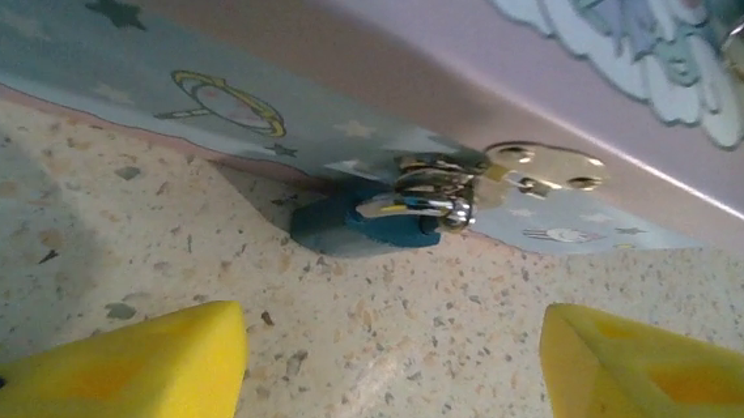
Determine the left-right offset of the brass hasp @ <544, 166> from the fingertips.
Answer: For the brass hasp @ <544, 166>: 2.3 cm right.
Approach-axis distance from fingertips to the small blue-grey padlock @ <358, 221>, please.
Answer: 1.3 cm.
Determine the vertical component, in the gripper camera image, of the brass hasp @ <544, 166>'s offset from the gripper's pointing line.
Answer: Offset is 3.5 cm up.
